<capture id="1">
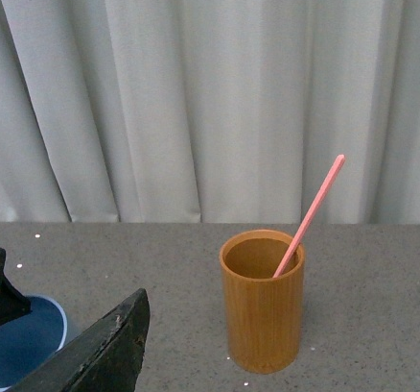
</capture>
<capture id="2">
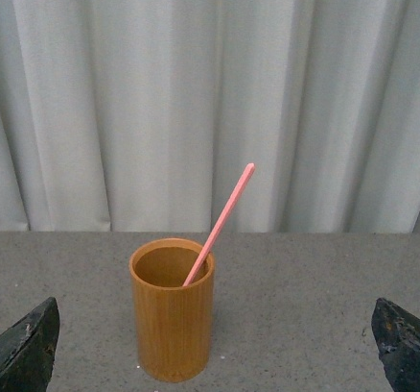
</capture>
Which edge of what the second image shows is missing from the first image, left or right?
right
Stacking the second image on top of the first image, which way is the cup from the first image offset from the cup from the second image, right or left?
right
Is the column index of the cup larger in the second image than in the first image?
no
